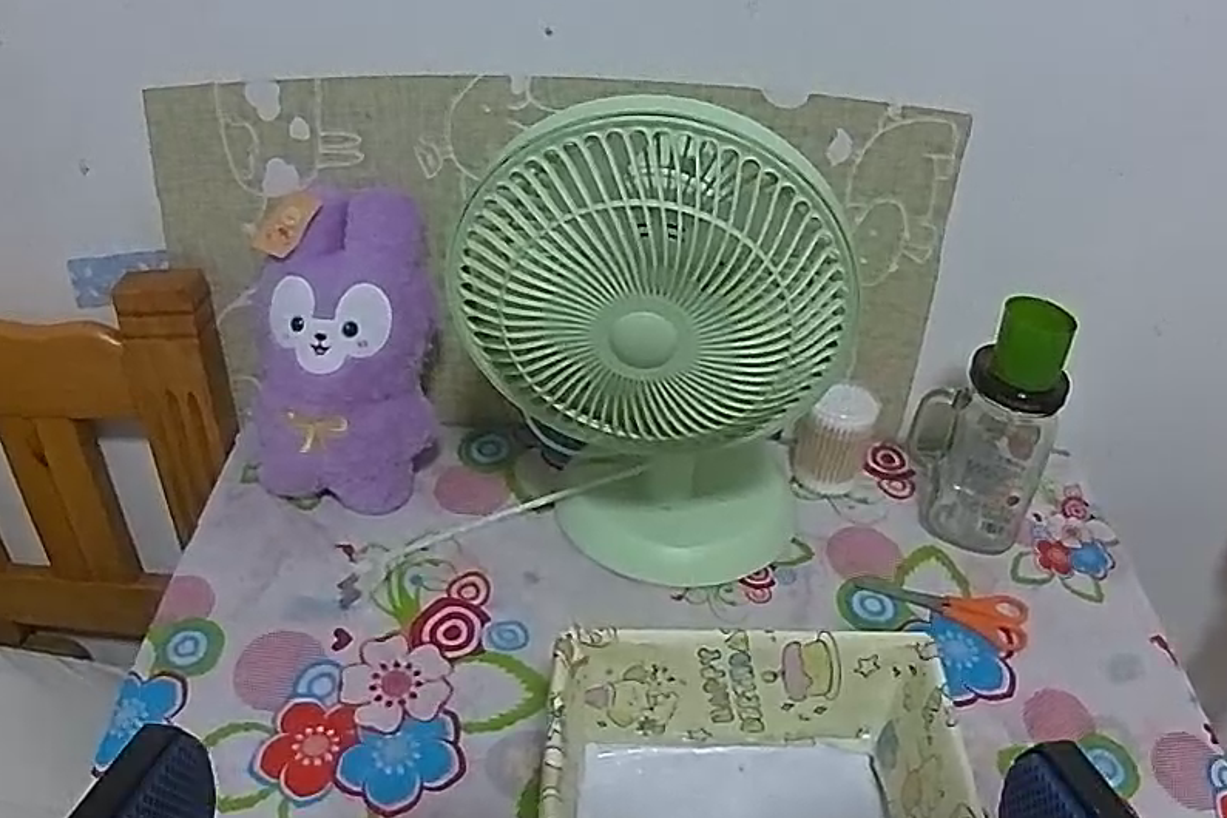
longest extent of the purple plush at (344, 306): 22.0 cm
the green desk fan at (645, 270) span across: 21.5 cm
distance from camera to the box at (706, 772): 50.4 cm
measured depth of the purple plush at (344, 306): 62.2 cm
